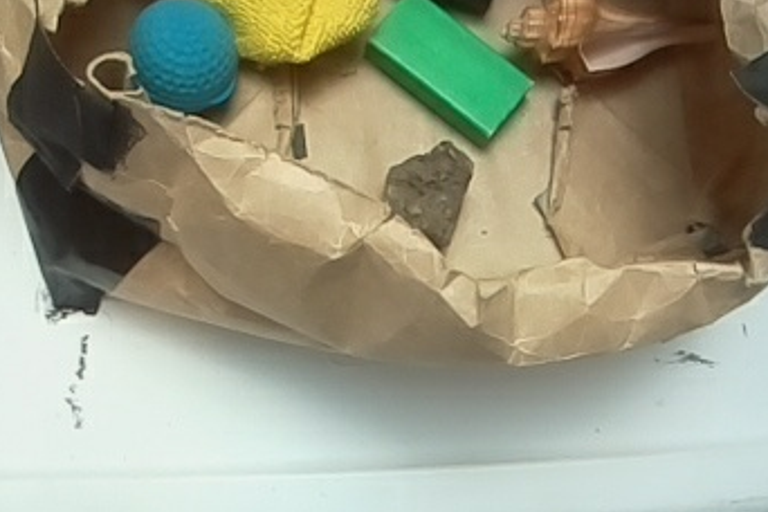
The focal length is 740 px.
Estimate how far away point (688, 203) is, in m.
0.285
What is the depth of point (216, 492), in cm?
28.9
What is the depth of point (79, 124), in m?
0.192
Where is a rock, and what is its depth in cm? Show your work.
Location: (430, 189)
Edges: (401, 161), (460, 207)
Apparent size = √((460 - 401)² + (207 - 161)²) = 75 px
Real size ≈ 2.8 cm
Distance = focal length · real size / apparent size = 740 · 2.8 / 75 = 27.6 cm
